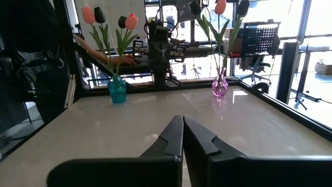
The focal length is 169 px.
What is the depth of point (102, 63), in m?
0.706
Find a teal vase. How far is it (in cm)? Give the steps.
Position in the image: (116, 91)
Edge pixels: (115, 75), (120, 103)
Span in pixels = sqrt((120 - 115)^2 + (103 - 75)^2) = 28 px
True span ≈ 10.6 cm
Depth = focal length * true span / span in pixels = 169 * 10.6 / 28 = 64.0 cm
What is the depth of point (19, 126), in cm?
224.7
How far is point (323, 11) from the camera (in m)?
3.384
